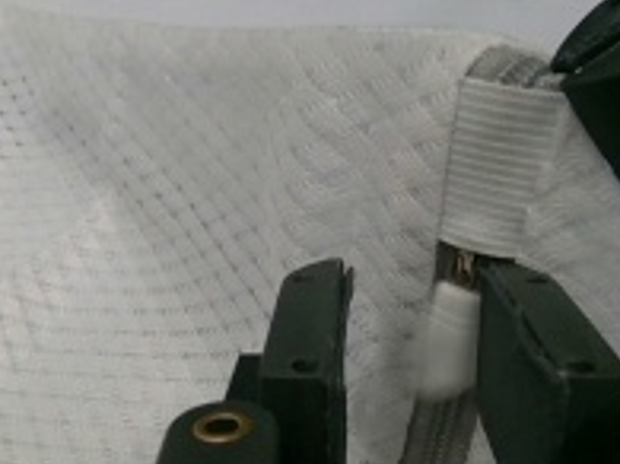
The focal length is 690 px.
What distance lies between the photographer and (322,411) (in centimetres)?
7.2

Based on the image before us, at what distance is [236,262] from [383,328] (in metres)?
0.051

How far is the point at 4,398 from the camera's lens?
0.153 metres

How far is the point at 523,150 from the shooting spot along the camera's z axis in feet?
0.350

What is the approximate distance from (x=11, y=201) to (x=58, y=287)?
0.040 metres

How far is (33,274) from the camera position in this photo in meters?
0.179

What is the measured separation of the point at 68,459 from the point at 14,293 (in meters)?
0.052

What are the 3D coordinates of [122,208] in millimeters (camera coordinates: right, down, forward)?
(-51, -6, 192)

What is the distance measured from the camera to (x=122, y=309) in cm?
16.7

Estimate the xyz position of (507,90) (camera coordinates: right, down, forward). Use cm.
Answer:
(3.0, -2.1, 10.4)

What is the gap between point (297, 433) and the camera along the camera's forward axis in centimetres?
7.2

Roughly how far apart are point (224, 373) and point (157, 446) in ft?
0.067

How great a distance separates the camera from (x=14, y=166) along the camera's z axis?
0.691 feet

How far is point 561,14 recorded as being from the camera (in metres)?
0.238

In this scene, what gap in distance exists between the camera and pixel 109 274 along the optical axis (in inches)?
6.91

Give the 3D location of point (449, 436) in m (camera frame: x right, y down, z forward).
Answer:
(0.021, 0.031, 0.103)

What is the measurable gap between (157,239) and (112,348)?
3.4cm
